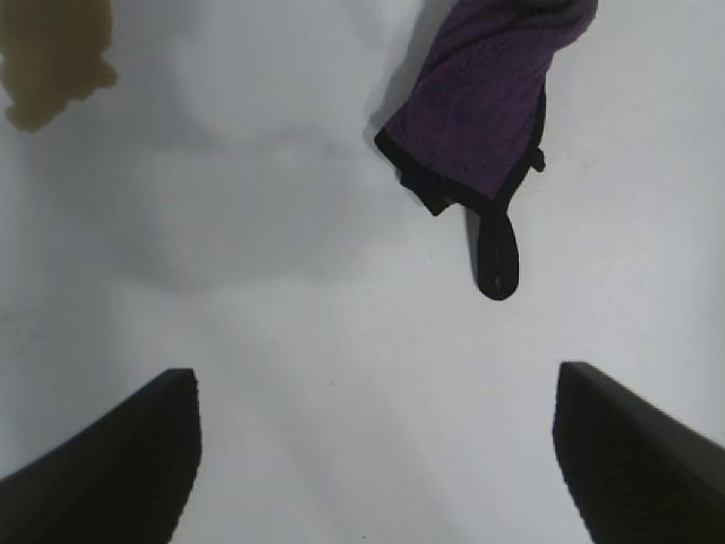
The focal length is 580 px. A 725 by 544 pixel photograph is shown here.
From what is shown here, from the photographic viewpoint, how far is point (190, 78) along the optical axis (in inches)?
10.21

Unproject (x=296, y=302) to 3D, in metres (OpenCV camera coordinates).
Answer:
(-0.033, 0.020, 0.270)

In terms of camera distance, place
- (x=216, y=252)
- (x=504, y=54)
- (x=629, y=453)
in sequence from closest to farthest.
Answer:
(x=629, y=453) → (x=504, y=54) → (x=216, y=252)

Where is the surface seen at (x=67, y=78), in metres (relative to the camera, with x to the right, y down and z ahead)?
(-0.135, -0.082, 0.265)

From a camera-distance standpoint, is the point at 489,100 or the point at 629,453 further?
the point at 489,100

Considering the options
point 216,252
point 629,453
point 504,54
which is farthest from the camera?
point 216,252

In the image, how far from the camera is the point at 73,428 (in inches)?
11.33

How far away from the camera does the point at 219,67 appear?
0.257m

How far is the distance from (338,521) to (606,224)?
0.186 m

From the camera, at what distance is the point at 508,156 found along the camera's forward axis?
225mm

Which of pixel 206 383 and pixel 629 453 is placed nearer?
pixel 629 453

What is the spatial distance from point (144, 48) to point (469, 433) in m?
0.228

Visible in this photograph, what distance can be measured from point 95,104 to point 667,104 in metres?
0.247

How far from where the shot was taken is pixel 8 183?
0.275 m

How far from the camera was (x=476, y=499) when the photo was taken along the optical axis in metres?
0.275

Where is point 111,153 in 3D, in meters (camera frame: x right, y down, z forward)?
(-0.117, -0.049, 0.269)

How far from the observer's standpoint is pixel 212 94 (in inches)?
10.21

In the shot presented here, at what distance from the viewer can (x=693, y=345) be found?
256 millimetres

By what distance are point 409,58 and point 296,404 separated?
0.542ft

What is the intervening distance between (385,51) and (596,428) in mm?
190

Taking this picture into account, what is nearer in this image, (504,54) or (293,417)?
(504,54)

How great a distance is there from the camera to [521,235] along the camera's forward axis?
0.832 ft

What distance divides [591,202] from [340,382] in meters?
0.138
